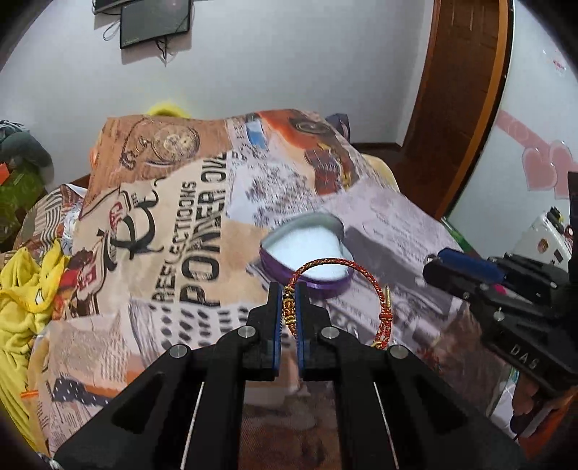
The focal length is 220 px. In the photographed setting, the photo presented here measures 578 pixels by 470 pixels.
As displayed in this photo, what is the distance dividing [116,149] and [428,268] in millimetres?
656

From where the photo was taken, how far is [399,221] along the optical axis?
0.309 metres

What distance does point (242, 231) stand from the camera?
26.4 centimetres

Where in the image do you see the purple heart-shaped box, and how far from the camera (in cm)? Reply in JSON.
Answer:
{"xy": [307, 253], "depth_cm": 23.6}

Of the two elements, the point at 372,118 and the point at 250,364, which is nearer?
the point at 250,364

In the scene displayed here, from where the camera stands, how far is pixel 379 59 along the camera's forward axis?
1.241 meters

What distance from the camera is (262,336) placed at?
3.14 inches

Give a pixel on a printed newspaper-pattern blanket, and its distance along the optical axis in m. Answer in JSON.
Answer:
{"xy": [181, 235], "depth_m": 0.257}

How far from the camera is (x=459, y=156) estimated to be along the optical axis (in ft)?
4.377

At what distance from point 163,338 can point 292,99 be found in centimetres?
152.7

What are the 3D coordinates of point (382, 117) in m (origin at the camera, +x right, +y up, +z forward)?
(0.844, 1.050, 1.695)

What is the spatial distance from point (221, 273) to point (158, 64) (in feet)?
4.265

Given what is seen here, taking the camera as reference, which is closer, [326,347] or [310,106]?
[326,347]

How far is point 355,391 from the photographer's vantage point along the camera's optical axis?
0.164 feet

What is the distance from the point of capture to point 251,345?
7.4 cm

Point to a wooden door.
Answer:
(459, 90)

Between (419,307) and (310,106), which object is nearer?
(419,307)

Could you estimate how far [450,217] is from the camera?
108.2 cm

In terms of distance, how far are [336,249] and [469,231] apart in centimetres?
120.9

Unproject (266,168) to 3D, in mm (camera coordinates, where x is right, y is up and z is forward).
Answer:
(-39, 108, 361)
